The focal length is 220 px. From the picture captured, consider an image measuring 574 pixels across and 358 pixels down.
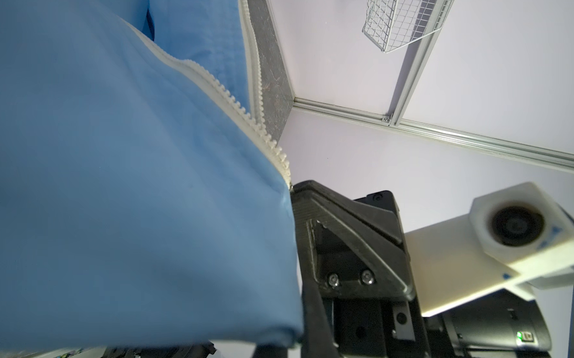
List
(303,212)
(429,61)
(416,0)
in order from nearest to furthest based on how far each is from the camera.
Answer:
(303,212)
(416,0)
(429,61)

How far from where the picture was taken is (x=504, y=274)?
107 mm

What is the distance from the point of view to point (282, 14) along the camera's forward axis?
58.4cm

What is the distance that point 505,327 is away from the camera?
0.15 m

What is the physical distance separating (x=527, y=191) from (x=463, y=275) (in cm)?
5.0

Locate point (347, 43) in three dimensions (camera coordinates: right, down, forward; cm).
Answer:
(16.7, -35.2, 58.7)

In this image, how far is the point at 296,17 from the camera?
1.895ft

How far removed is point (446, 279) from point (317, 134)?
76.4 centimetres

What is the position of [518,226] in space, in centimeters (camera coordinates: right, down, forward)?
(11.0, 2.1, 10.3)

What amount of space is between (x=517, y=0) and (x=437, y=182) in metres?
0.47

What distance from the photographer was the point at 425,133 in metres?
0.75

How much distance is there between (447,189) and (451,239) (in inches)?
28.46

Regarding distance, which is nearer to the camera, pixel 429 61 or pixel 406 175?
pixel 429 61

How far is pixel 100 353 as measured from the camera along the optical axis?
376mm

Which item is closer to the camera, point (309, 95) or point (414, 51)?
point (414, 51)

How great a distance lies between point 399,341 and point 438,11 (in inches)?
21.32

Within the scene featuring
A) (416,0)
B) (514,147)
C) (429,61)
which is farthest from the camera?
(514,147)

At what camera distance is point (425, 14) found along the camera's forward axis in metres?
0.45

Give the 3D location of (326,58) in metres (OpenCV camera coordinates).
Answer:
(0.123, -0.349, 0.662)

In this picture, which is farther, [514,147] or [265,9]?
[514,147]

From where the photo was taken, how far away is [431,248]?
13.0cm

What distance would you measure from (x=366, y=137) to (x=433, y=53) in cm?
32.9

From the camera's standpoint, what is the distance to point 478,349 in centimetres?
16.4
